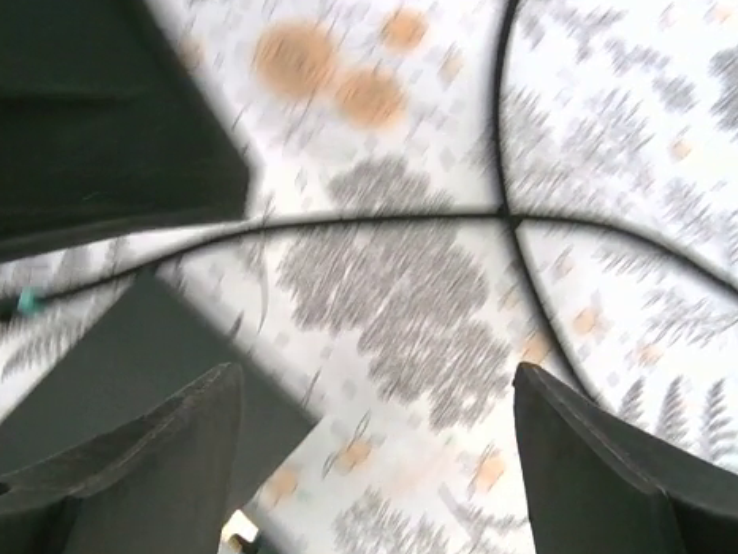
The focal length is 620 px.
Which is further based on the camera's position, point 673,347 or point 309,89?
point 309,89

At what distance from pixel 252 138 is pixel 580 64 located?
16.2 centimetres

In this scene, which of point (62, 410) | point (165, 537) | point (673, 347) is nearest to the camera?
point (165, 537)

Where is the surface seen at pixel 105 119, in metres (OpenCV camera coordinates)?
(-0.041, -0.025, 0.099)

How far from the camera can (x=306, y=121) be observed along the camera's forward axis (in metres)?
0.301

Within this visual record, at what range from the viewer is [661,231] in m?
0.290

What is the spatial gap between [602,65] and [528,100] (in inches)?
1.61

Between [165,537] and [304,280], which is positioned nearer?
[165,537]

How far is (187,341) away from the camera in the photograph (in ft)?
0.861

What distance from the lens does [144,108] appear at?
10.4 cm

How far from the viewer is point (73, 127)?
0.096 metres

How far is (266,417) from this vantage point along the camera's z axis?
257 millimetres

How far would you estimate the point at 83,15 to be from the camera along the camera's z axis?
91 mm

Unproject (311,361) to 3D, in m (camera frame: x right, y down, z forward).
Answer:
(-0.026, 0.039, 0.285)

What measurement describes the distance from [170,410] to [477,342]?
19.4 centimetres

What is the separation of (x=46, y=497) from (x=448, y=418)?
0.226m

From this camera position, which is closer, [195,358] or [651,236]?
[195,358]

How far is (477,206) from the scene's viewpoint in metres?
0.293

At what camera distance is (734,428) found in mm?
277

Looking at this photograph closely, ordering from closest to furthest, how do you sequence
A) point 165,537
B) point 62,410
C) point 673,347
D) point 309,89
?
1. point 165,537
2. point 62,410
3. point 673,347
4. point 309,89

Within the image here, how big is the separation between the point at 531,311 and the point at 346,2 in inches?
6.87

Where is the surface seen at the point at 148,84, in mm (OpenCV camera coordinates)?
(-36, -31, 103)

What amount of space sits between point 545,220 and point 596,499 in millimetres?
215
